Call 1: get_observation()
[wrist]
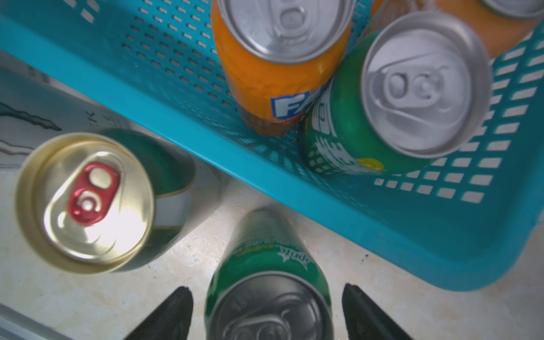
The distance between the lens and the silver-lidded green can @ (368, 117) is 7.5 cm.
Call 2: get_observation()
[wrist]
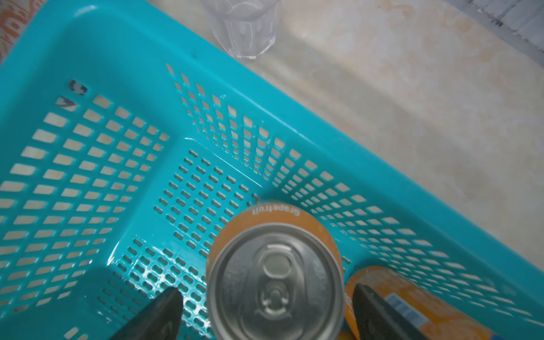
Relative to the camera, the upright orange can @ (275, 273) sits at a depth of 7.9 cm.
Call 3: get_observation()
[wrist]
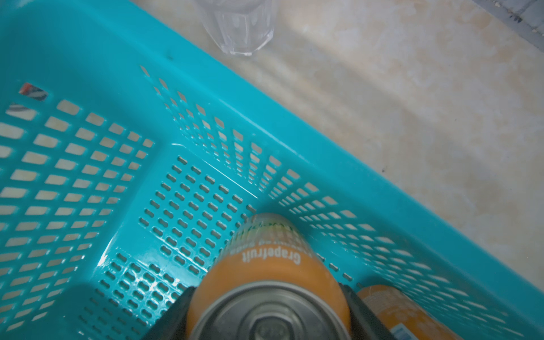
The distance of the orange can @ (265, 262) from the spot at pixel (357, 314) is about 3.5 cm.
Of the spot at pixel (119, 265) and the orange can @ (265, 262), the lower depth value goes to the orange can @ (265, 262).
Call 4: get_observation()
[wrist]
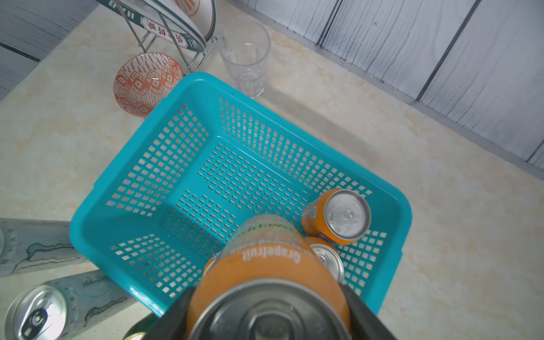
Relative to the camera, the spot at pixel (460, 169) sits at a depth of 34.8 cm.
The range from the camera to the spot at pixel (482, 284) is 30.8 cm.
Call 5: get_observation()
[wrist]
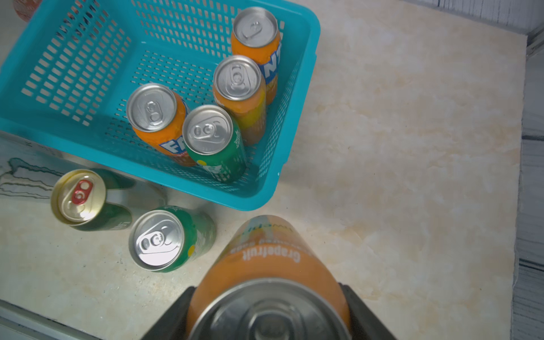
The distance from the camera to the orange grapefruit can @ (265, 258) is 7.0 cm.
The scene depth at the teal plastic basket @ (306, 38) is 25.3 cm.
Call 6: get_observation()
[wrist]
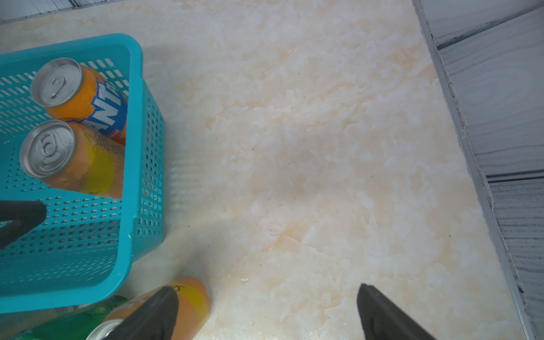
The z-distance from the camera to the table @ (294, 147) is 28.0 cm.
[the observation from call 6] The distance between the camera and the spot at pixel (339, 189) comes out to 26.2 cm.
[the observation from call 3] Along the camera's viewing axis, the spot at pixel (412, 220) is 7.7 cm out.
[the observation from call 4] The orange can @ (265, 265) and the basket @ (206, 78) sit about 27.3 cm from each other.
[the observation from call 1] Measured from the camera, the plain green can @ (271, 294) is 8.3 cm away.
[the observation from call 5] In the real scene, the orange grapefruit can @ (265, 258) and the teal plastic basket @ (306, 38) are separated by 27.7 cm, point to point.
